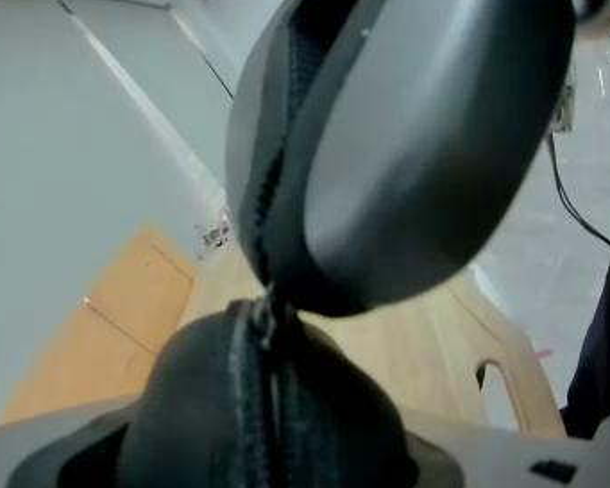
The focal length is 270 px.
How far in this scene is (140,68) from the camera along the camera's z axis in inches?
58.88

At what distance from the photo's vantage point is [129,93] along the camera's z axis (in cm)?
132.7

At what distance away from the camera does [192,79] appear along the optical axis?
7.047 ft

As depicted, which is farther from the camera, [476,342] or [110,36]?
[110,36]

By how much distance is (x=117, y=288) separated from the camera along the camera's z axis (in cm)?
61.8

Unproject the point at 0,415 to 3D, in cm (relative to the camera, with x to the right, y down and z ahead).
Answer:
(-54.9, 32.9, 24.3)

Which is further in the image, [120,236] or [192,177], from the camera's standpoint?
[192,177]

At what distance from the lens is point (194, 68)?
228.3 centimetres

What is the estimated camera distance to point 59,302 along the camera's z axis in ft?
1.94

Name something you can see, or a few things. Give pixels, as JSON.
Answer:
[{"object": "case", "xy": [192, 437]}]

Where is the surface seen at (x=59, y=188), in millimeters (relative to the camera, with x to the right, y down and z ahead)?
(-888, -228, 733)

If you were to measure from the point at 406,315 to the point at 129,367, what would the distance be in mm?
646

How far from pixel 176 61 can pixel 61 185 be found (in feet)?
6.37

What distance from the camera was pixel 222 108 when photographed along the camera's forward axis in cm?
250.4

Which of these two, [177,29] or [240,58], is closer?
[177,29]

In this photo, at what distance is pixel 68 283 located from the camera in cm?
64.4

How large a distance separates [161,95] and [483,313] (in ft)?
6.86
